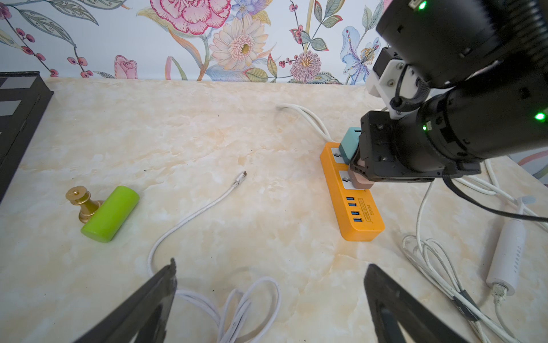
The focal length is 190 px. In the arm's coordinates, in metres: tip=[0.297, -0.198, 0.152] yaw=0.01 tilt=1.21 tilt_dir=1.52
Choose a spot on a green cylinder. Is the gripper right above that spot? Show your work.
Green cylinder: pixel (100, 229)
Spot straight below the gripper: (250, 316)
Offset right in the image ≈ -0.167 m
Offset up in the image ≈ 0.067 m
Image right, in the arm's axes = (cos(yaw), sin(yaw)) = (cos(0.01), sin(0.01)) = (1.000, 0.010)
Image up, in the arm's axes = (-sin(yaw), cos(yaw)) = (-0.010, 1.000)
Move = offset right × image right + offset up × image up = -0.167 × (1.000, 0.010) + 0.067 × (-0.010, 1.000) = (-0.168, 0.065) m
Target = tip + move = (0.297, -0.198) + (-0.168, 0.065) = (0.129, -0.133) m
Distance to move = √((-0.168)² + 0.065²) = 0.180 m
Lined up (within 0.02 m)? 0.180 ≥ 0.02, so no
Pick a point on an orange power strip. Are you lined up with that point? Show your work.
Orange power strip: pixel (358, 216)
Spot straight below the gripper: (250, 316)
Offset right in the image ≈ 0.133 m
Offset up in the image ≈ 0.098 m
Image right, in the arm's axes = (cos(yaw), sin(yaw)) = (cos(0.01), sin(0.01)) = (1.000, 0.010)
Image up, in the arm's axes = (-sin(yaw), cos(yaw)) = (-0.010, 1.000)
Move = offset right × image right + offset up × image up = 0.133 × (1.000, 0.010) + 0.098 × (-0.010, 1.000) = (0.132, 0.099) m
Target = tip + move = (0.297, -0.198) + (0.132, 0.099) = (0.429, -0.099) m
Distance to move = √(0.132² + 0.099²) = 0.165 m
Lined up (within 0.02 m)? 0.165 ≥ 0.02, so no
